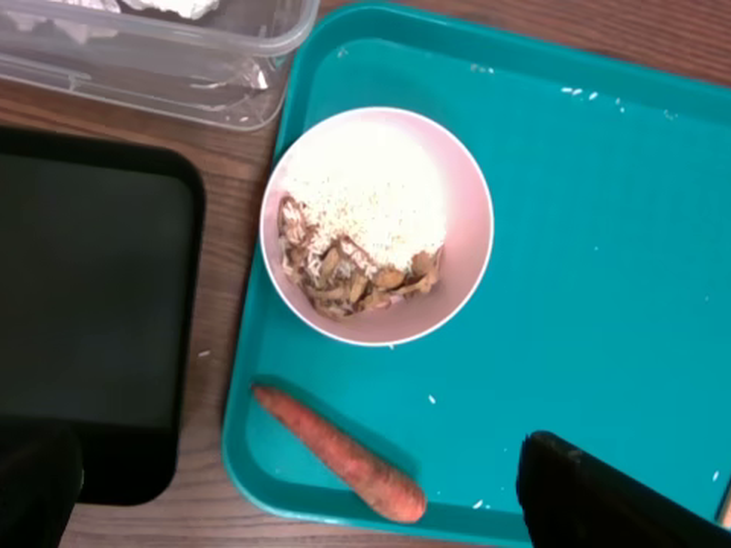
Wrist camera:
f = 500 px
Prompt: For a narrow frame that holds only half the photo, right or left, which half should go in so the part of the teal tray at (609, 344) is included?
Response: Right.

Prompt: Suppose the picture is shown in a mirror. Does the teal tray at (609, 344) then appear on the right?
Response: No.

